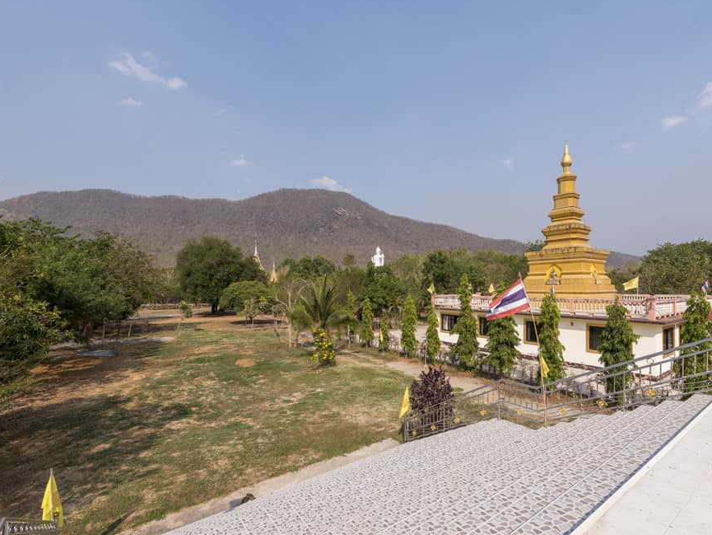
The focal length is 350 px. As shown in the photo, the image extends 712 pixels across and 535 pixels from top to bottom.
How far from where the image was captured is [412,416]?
10.1 m

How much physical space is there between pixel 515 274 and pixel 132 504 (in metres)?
51.0

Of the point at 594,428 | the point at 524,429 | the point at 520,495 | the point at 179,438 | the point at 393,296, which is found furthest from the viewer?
the point at 393,296

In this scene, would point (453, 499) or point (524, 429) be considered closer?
point (453, 499)

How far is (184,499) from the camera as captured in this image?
24.6 feet

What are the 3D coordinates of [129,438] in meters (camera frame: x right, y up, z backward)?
(-6.74, -5.15, -10.71)

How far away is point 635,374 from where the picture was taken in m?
14.3

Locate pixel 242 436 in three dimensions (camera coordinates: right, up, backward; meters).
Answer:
(-3.39, -5.12, -10.59)

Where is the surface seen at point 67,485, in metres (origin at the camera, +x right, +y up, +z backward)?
(-6.57, -4.98, -8.24)

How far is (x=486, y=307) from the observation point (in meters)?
22.6

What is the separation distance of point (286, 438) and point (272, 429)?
970mm

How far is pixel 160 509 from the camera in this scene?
23.5 feet

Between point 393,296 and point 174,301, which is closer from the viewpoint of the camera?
point 393,296

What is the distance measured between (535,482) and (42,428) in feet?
47.9

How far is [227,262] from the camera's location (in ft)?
164

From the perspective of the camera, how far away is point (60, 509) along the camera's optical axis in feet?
17.3

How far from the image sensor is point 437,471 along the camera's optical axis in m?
6.08

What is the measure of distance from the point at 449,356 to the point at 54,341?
19.0 meters

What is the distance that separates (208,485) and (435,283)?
39254mm

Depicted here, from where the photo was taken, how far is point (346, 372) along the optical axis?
60.4 feet

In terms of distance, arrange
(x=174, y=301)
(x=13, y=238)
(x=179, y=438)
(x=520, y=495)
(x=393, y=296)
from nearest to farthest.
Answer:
(x=520, y=495), (x=179, y=438), (x=13, y=238), (x=393, y=296), (x=174, y=301)

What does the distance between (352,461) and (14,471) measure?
834cm

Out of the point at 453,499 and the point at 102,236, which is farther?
the point at 102,236
